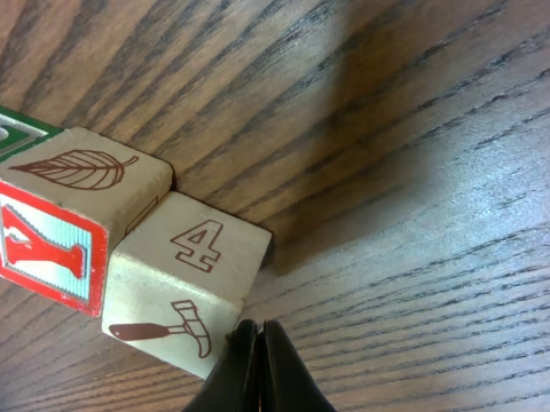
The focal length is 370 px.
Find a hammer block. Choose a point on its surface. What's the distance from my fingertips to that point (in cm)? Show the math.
Where the fingertips would meet: pixel (257, 341), depth ≈ 9.5 cm
Hammer block: pixel (186, 261), depth ≈ 8.2 cm
Ahead = object depth − fingertip depth = 8.2 − 9.5 = -1.3 cm
Right of the fingertips ≈ -1.6 cm
Down from the fingertips ≈ -2.2 cm
Total distance = √(ahead² + right² + down²) = √((-1.3)² + (-1.6)² + (-2.2)²) = 3.0 cm
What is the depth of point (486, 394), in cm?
11.3
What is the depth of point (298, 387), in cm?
6.0
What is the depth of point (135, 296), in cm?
8.0
